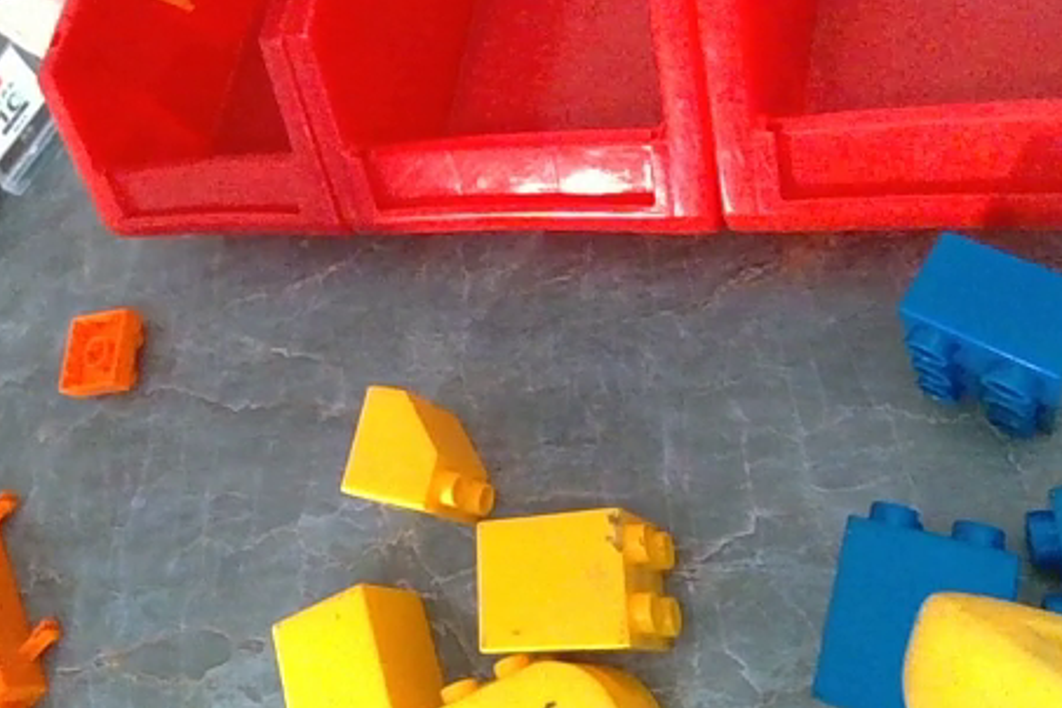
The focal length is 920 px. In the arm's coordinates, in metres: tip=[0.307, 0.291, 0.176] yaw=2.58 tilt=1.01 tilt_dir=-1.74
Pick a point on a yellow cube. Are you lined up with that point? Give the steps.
Yellow cube: pixel (567, 582)
Where the gripper would land if lowered vertically: (791, 687)
Error right in the picture ≈ -0.042 m
Error up in the picture ≈ 0.023 m
Picture right, in the arm's axes = (cos(yaw), sin(yaw)) = (cos(2.58), sin(2.58)) = (-0.846, 0.533)
Picture up, in the arm's axes = (-sin(yaw), cos(yaw)) = (-0.533, -0.846)
Move = error right × picture right + error up × picture up = -0.042 × (-0.846, 0.533) + 0.023 × (-0.533, -0.846) = (0.023, -0.042) m
New position = tip + move = (0.307, 0.291) + (0.023, -0.042) = (0.330, 0.249) m
Distance to move = √(0.023² + (-0.042)²) = 0.048 m
Lined up (within 0.02 m)? 0.048 ≥ 0.02, so no
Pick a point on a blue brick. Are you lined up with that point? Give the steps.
Blue brick: pixel (1002, 330)
Where the gripper would land if lowered vertically: (791, 687)
Error right in the picture ≈ 0.060 m
Error up in the picture ≈ 0.061 m
Picture right, in the arm's axes = (cos(yaw), sin(yaw)) = (cos(2.58), sin(2.58)) = (-0.846, 0.533)
Picture up, in the arm's axes = (-sin(yaw), cos(yaw)) = (-0.533, -0.846)
Move = error right × picture right + error up × picture up = 0.060 × (-0.846, 0.533) + 0.061 × (-0.533, -0.846) = (-0.083, -0.020) m
New position = tip + move = (0.307, 0.291) + (-0.083, -0.020) = (0.224, 0.271) m
Distance to move = √((-0.083)² + (-0.020)²) = 0.085 m
Lined up (within 0.02 m)? 0.085 ≥ 0.02, so no
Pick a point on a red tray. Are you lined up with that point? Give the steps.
Red tray: pixel (459, 41)
Where the gripper would land if lowered vertically: (791, 687)
Error right in the picture ≈ -0.077 m
Error up in the picture ≈ 0.213 m
Picture right, in the arm's axes = (cos(yaw), sin(yaw)) = (cos(2.58), sin(2.58)) = (-0.846, 0.533)
Picture up, in the arm's axes = (-sin(yaw), cos(yaw)) = (-0.533, -0.846)
Move = error right × picture right + error up × picture up = -0.077 × (-0.846, 0.533) + 0.213 × (-0.533, -0.846) = (-0.048, -0.221) m
New position = tip + move = (0.307, 0.291) + (-0.048, -0.221) = (0.259, 0.070) m
Distance to move = √((-0.048)² + (-0.221)²) = 0.226 m
Lined up (within 0.02 m)? 0.226 ≥ 0.02, so no
